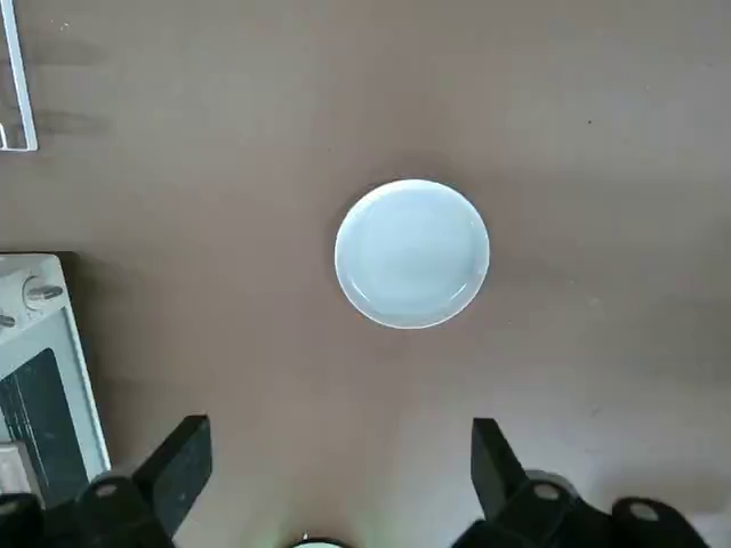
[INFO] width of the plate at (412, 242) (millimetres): 187
